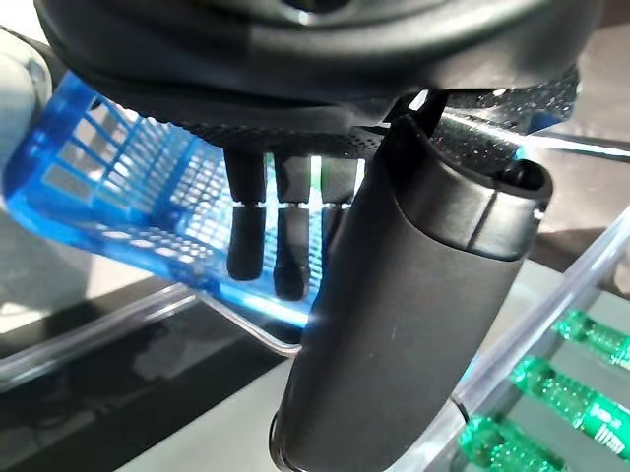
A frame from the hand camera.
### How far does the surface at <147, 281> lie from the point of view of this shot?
61.4 cm

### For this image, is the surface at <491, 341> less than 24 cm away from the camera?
nope

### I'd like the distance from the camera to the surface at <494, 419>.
42.8 cm

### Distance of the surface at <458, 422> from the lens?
41.7 cm

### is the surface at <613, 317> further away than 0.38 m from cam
yep

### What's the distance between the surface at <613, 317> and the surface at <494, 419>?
64.6 cm

